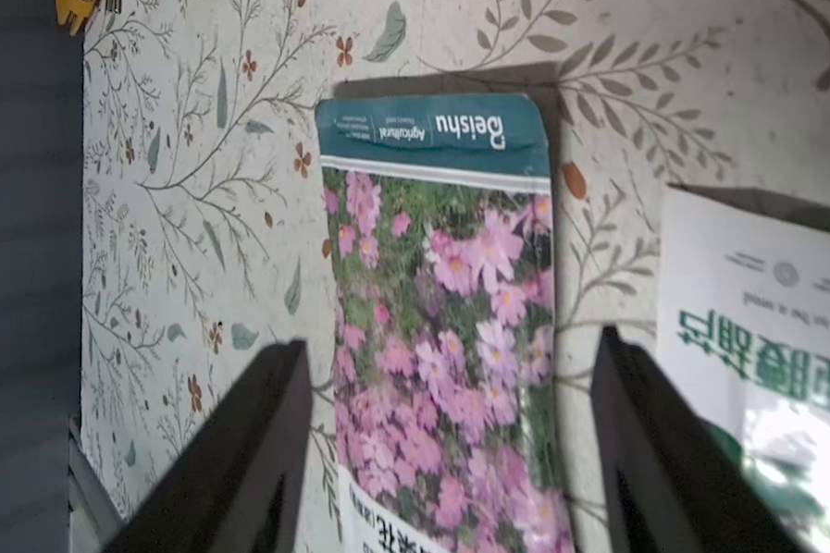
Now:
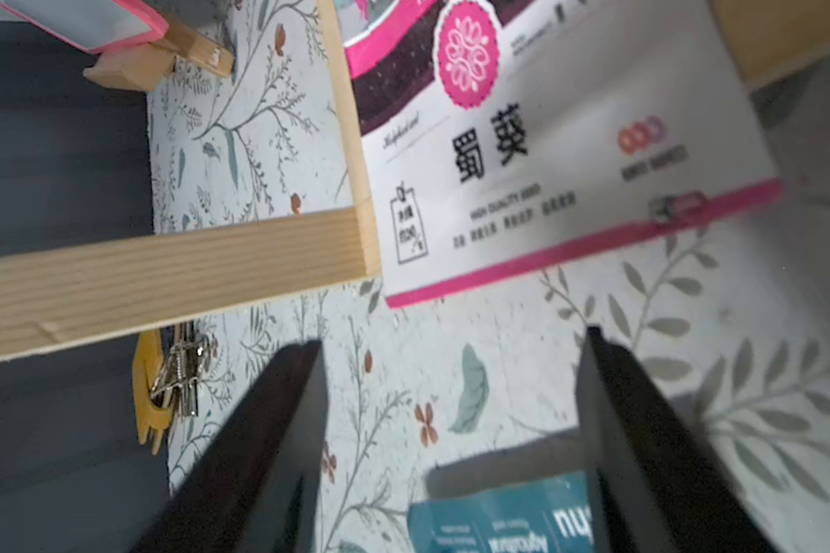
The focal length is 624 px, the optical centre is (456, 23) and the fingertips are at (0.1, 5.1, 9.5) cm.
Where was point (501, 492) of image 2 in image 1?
[397, 99]
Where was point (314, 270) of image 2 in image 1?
out of view
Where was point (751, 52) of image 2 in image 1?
out of view
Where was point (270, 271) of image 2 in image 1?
out of view
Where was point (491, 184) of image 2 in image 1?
out of view
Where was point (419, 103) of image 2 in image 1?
out of view
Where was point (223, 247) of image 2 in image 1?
out of view
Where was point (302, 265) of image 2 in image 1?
out of view
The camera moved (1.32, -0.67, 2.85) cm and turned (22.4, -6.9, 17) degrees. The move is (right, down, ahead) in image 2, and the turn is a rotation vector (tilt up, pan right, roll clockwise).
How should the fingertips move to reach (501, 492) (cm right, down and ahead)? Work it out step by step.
Same point in image 1: (397, 99)
Lens distortion: small, but non-square pixels can throw off triangulation
Depth ≈ 15.2 cm
Right of the camera ≈ 1.1 cm
Down from the camera ≈ 10.7 cm
Offset = (right, down, depth) − fingertips = (1.1, 10.7, 15.2) − (0.1, 5.1, 9.5) = (1.0, 5.6, 5.7) cm
Between the fingers? no
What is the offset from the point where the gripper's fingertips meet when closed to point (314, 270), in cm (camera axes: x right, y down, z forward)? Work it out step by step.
Same point in image 1: out of view, so can't triangulate
Depth ≈ 17.2 cm
Right of the camera ≈ -3.9 cm
Down from the camera ≈ 6.4 cm
Offset = (right, down, depth) − fingertips = (-3.9, 6.4, 17.2) − (0.1, 5.1, 9.5) = (-4.0, 1.3, 7.7) cm
Between the fingers? no
